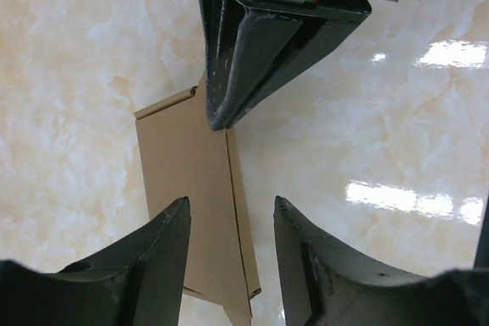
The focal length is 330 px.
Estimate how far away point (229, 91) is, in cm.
14.3
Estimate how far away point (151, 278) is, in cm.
7.9
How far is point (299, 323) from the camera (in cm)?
8.9
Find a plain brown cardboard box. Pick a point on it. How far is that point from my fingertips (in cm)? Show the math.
Where the fingertips would meet: pixel (230, 206), depth ≈ 14.9 cm
Plain brown cardboard box: pixel (189, 159), depth ≈ 20.6 cm
Ahead = object depth - fingertip depth = 20.6 - 14.9 = 5.7 cm
Right of the fingertips ≈ -2.5 cm
Down from the fingertips ≈ -2.2 cm
Straight-line distance = sqrt(ahead^2 + right^2 + down^2) = sqrt(5.7^2 + (-2.5)^2 + (-2.2)^2) = 6.6 cm
